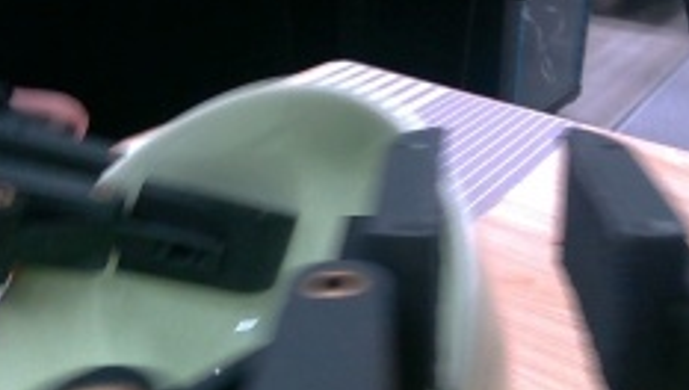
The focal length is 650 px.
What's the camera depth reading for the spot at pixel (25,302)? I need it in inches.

It's about 5.2 inches away.

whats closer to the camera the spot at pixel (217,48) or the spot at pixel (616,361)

the spot at pixel (616,361)

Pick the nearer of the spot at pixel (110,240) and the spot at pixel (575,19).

The spot at pixel (110,240), by the look of it.

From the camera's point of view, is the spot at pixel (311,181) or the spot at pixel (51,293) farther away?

The spot at pixel (311,181) sits farther back.

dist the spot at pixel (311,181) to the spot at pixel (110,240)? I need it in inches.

Roughly 1.8 inches in a straight line.

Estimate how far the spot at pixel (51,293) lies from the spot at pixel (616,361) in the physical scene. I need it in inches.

About 4.2 inches, straight-line.

